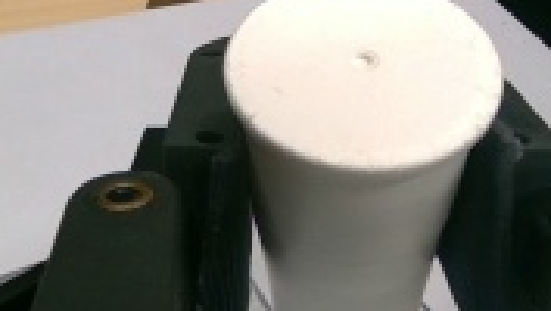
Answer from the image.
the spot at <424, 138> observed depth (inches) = 3.1
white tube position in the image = <353, 231>
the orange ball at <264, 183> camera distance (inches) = not visible
